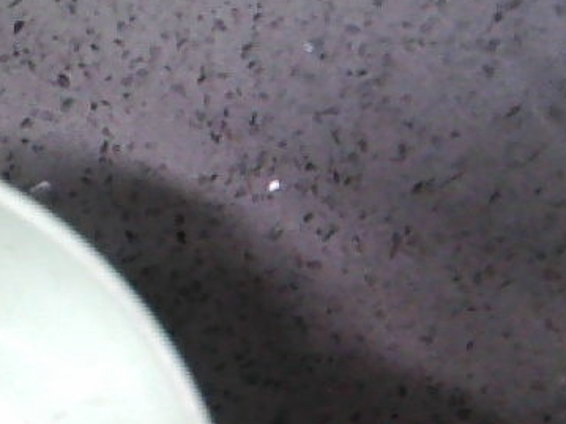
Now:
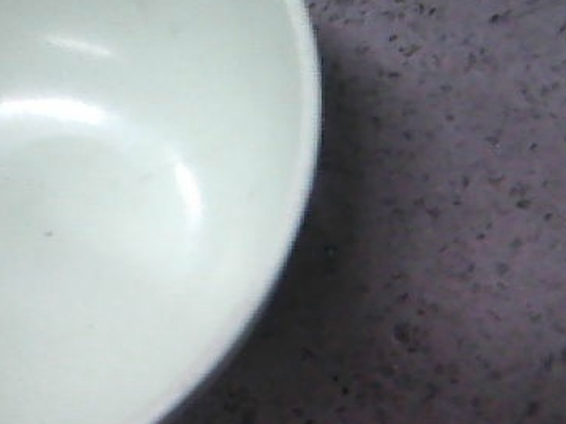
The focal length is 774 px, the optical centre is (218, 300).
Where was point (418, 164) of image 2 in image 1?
[349, 368]
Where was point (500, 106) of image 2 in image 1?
[431, 292]
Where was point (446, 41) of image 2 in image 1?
[367, 213]
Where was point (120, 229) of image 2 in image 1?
out of view
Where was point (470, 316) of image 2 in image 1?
out of view
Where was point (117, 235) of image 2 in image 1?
out of view
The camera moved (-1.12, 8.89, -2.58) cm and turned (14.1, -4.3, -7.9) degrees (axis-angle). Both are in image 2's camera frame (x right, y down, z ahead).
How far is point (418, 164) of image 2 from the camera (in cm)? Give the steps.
Match in image 1: (349, 368)
Lens distortion: small
Corrected for the turn = (349, 368) rotated by (-14.1, 4.3, 7.9) degrees = (394, 594)
Parallax in y = 594 - 164 = 430 px
Pixels from centre = 594 - 300 = 294 px
Depth = (focal length × move down - pixels from centre × move ahead) / parallax = (774 × 8.89 - 294 × (-2.58)) / 430 = (6880.86 - (-758.52)) / 430 = 7639.38 / 430 = 17.8 cm
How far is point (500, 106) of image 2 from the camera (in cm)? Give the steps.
Match in image 1: (431, 292)
Lens distortion: small
Corrected for the turn = (431, 292) rotated by (-14.1, 4.3, 7.9) degrees = (489, 523)
Parallax in y = 523 - 106 = 417 px
Pixels from centre = 523 - 300 = 223 px
Depth = (focal length × move down - pixels from centre × move ahead) / parallax = (774 × 8.89 - 223 × (-2.58)) / 417 = (6880.86 - (-575.34)) / 417 = 7456.2 / 417 = 17.9 cm
